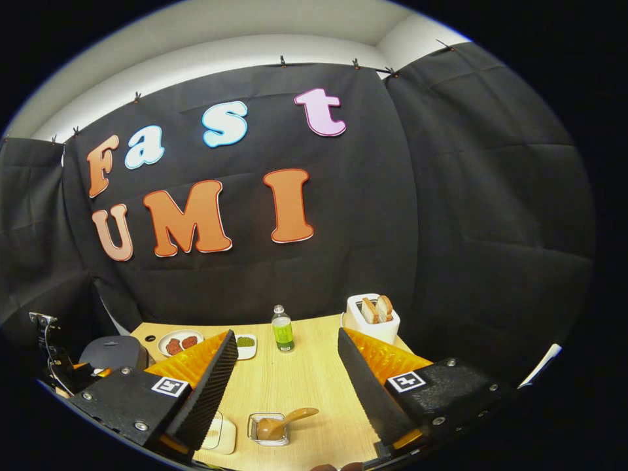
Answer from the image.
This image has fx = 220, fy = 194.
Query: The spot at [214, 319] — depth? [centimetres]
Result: 82.3 cm
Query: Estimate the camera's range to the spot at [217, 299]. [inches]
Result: 31.9 in
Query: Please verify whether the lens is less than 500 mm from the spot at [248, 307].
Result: No
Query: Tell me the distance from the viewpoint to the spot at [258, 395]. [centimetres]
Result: 40.0 cm
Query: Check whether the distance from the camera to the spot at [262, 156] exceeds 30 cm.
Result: Yes
